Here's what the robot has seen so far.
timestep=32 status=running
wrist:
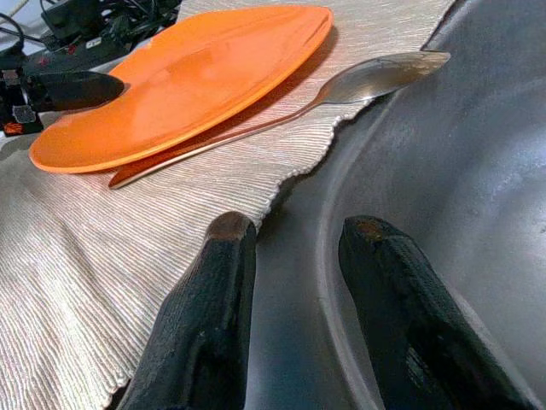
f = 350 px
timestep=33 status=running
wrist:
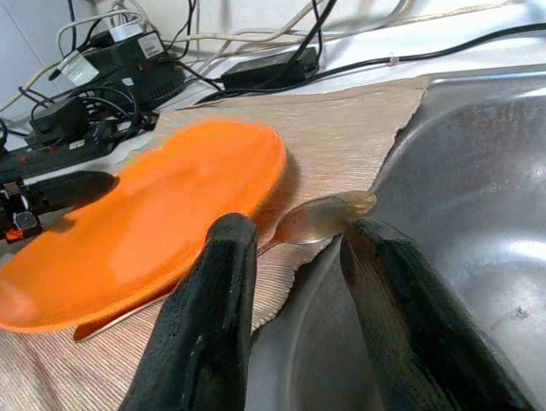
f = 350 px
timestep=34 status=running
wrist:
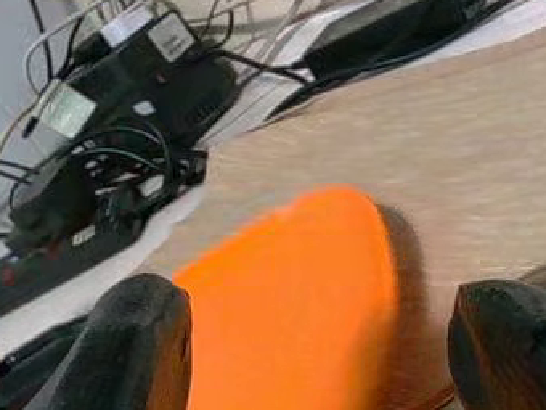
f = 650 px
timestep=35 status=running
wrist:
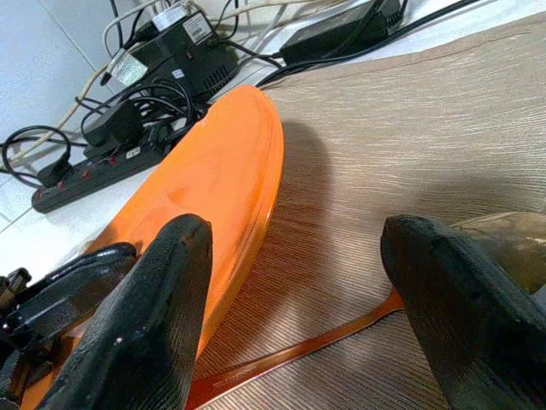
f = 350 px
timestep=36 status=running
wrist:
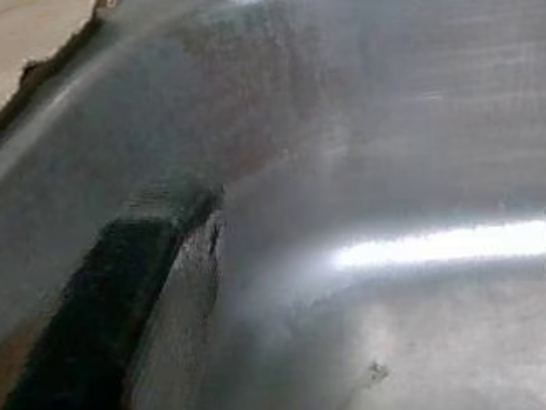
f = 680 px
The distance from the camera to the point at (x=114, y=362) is 6.4 centimeters.
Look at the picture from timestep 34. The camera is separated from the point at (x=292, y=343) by 25.1 centimeters.
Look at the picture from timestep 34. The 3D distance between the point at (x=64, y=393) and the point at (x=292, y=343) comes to 19.0 centimeters.
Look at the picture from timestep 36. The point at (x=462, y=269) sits 35.5 centimeters from the camera.
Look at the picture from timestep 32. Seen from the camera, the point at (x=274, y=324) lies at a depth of 10.9 centimeters.
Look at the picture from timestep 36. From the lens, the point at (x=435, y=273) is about 35.6 centimeters away.
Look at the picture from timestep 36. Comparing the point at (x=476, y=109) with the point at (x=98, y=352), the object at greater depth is the point at (x=476, y=109).
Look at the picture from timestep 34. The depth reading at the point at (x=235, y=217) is 42.8 centimeters.
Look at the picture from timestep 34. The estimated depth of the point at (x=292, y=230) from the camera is 32.1 centimeters.
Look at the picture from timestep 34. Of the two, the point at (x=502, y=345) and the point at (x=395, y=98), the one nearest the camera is the point at (x=502, y=345).
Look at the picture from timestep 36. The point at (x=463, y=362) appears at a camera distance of 32.8 centimeters.
